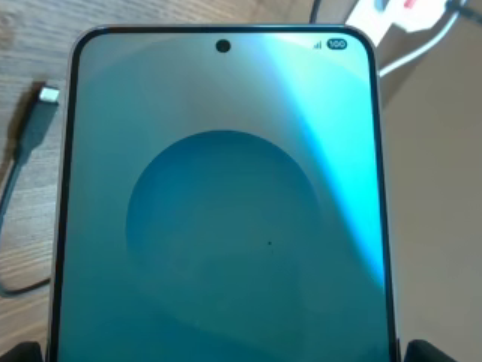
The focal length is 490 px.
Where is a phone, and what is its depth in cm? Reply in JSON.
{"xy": [225, 350], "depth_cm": 9.2}
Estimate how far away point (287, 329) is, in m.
0.092
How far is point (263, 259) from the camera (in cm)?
9.4
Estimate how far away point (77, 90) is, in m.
0.099
